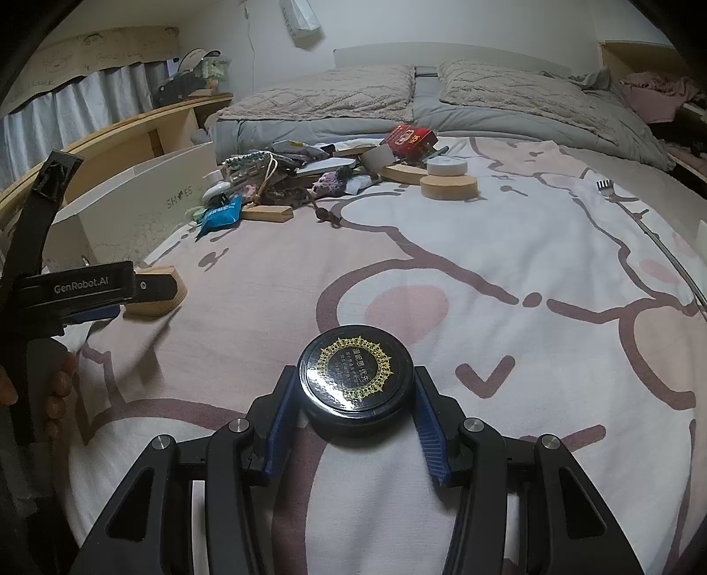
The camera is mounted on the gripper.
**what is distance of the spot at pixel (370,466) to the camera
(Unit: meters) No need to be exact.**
0.09 m

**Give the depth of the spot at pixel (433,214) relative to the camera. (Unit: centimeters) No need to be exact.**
23 cm

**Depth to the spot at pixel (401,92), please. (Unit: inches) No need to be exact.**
27 in

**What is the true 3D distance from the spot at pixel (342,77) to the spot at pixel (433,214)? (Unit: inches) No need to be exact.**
38 in

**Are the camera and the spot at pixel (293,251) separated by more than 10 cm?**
yes

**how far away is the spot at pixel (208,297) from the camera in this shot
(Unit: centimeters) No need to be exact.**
18 cm

